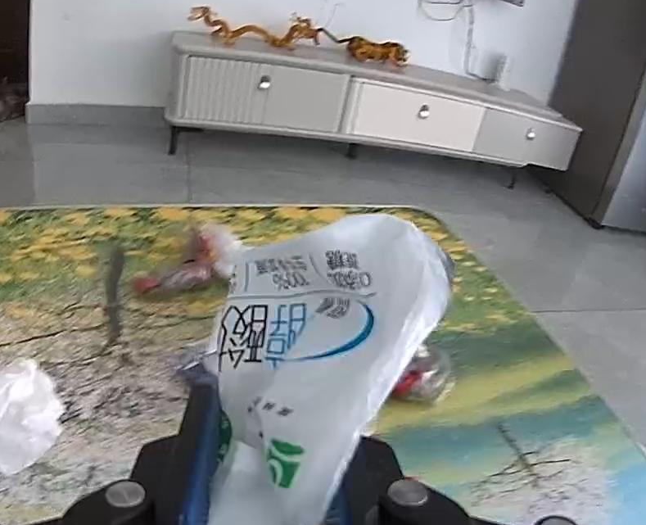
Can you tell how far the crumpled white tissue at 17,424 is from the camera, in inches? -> ~9.2 inches
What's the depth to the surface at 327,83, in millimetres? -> ~1735 millimetres
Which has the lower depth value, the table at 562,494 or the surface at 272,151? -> The table at 562,494
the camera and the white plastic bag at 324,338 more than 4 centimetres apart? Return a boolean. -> True
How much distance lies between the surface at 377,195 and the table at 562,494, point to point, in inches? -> ~61.8 inches
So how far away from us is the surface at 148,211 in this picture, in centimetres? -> ~49.8 centimetres
